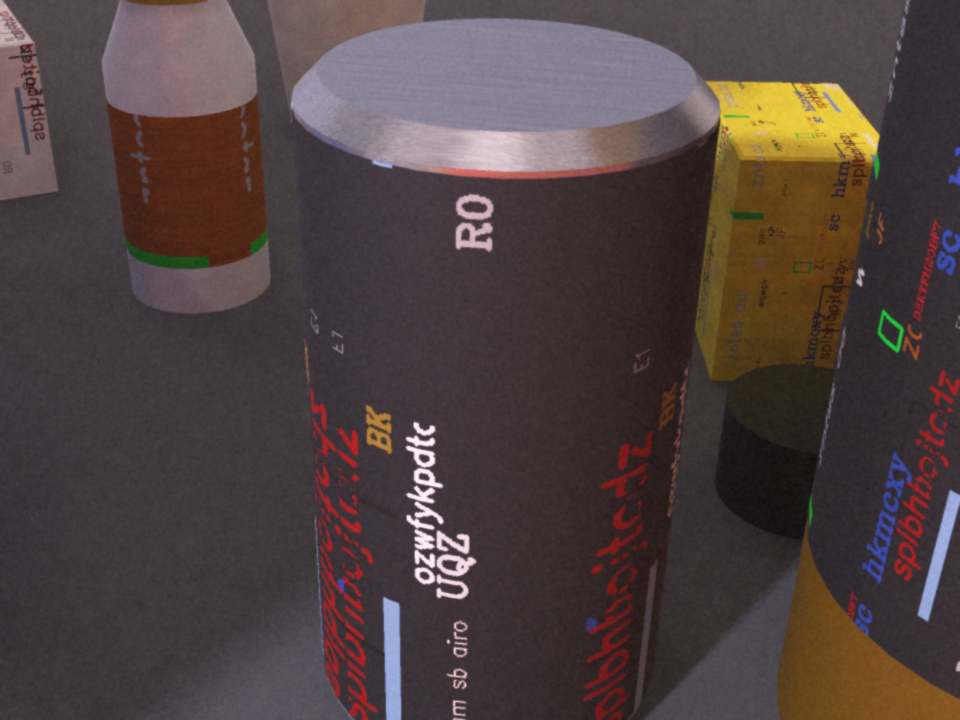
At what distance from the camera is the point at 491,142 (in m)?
0.164

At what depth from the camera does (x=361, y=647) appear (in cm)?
21.7

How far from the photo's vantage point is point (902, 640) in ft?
0.635

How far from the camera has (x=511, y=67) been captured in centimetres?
19.0

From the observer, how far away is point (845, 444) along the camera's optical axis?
0.200 metres

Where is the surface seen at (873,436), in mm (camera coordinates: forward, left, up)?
(191, -61, -12)

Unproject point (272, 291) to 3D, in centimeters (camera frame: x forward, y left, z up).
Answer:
(39.0, 6.6, 2.2)

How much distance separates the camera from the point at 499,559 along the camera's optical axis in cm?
19.6

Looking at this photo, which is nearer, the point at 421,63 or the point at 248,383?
the point at 421,63

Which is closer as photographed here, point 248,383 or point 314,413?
point 314,413

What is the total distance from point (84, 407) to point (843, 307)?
0.206 m

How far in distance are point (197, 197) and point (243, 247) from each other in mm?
23

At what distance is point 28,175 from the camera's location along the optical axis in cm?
44.8

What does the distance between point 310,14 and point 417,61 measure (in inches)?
11.38

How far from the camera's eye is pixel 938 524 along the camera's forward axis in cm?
18.1

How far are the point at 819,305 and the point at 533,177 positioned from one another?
0.191 meters

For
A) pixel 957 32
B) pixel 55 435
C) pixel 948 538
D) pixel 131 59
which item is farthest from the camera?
pixel 131 59

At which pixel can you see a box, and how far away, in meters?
[782, 225], 0.323 meters
